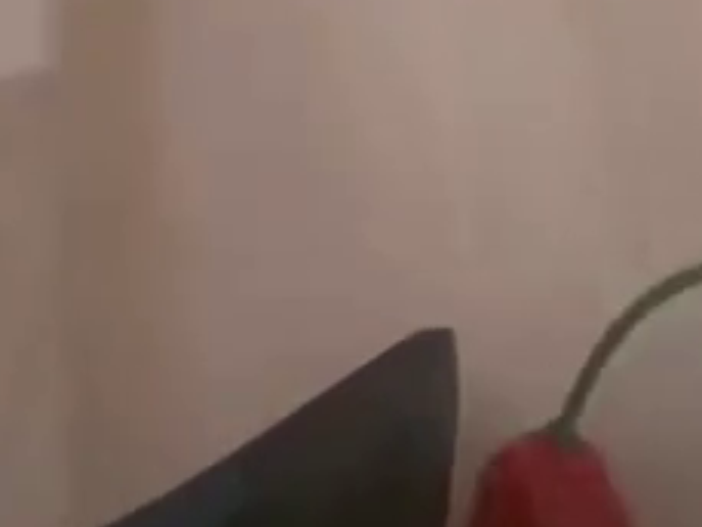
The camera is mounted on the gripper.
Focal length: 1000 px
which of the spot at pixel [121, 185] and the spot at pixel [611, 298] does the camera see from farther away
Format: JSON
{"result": "spot at pixel [121, 185]"}
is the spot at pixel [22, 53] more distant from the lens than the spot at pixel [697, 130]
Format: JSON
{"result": true}
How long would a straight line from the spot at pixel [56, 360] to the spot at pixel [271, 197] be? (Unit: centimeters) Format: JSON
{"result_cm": 3.3}
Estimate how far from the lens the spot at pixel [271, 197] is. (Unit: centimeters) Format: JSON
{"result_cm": 13.5}
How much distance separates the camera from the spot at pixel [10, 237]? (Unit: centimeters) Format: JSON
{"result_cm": 14.3}
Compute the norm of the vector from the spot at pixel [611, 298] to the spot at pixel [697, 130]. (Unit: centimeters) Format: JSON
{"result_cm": 2.5}
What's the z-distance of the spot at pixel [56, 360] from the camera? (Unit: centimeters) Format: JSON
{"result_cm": 13.6}
